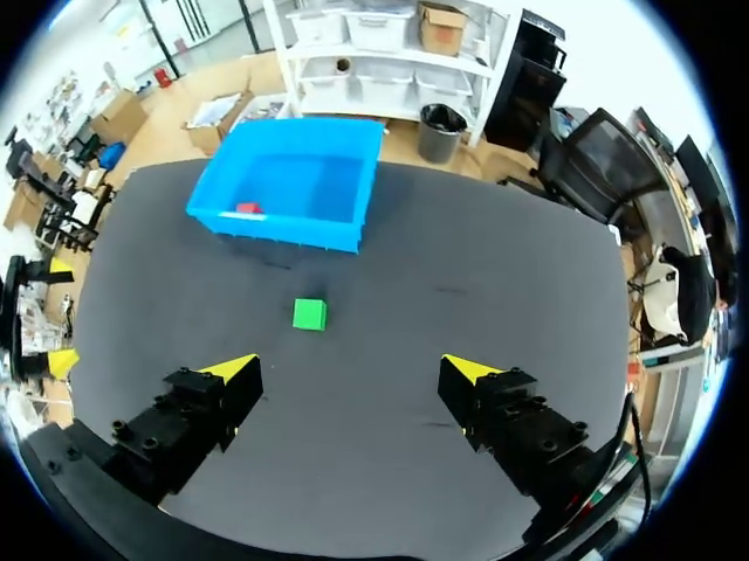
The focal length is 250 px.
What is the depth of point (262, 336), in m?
0.265
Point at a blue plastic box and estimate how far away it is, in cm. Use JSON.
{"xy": [306, 170], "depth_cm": 33.6}
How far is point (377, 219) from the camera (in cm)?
30.6
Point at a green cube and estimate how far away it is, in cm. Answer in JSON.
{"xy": [310, 312], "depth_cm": 24.4}
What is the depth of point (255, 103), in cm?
128.1
